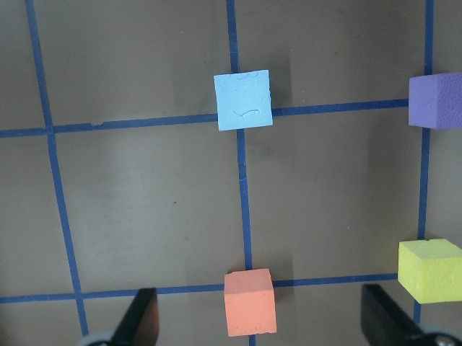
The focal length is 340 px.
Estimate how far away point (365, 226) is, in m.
0.451
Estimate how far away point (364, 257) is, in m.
0.460
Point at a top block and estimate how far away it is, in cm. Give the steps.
Location: (435, 94)
Endpoints: (435, 74), (435, 128)
Size in pixels = 128 − 74 = 54 px
Real size ≈ 5.8 cm
Depth = focal length × real size ÷ size in pixels = 340 × 5.8 ÷ 54 = 36.5 cm
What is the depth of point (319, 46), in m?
0.405
